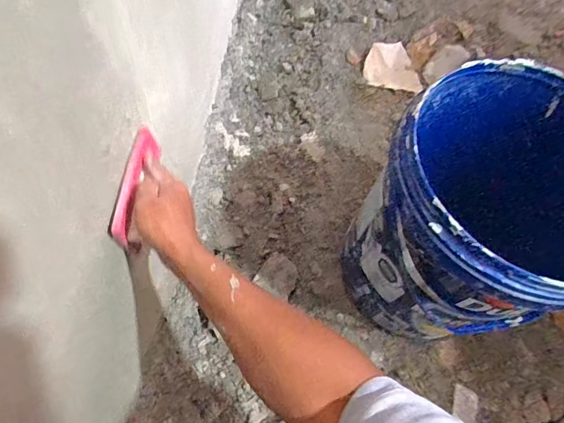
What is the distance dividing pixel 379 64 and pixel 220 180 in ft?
1.592

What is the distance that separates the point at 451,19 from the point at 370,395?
101.0cm

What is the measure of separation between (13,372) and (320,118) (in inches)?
30.03

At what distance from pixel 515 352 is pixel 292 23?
2.839ft

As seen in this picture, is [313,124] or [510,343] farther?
[313,124]

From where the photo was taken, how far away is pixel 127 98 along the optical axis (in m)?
0.499

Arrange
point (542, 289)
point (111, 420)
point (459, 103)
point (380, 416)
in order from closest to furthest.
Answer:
point (380, 416) < point (542, 289) < point (111, 420) < point (459, 103)

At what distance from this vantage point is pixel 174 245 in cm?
44.7

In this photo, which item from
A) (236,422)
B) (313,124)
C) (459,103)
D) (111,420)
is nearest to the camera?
(111,420)

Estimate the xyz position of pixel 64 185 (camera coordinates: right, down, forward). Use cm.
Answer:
(-19.8, -2.4, 38.8)

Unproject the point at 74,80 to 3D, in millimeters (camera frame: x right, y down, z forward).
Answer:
(-190, -119, 391)

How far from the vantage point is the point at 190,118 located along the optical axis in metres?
0.734

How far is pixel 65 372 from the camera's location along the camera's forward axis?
41.8cm

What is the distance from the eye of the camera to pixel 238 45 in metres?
1.000

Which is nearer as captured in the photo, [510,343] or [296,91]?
[510,343]

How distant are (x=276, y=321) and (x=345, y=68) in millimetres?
776

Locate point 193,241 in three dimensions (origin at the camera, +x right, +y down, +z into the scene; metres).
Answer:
(-0.094, 0.031, 0.458)

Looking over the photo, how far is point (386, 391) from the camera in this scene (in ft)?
1.121

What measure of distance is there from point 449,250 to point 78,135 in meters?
0.386

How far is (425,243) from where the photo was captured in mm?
482

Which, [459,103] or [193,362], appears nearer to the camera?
[459,103]

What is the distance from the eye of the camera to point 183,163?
0.719 meters

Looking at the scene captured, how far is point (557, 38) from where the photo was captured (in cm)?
104.0
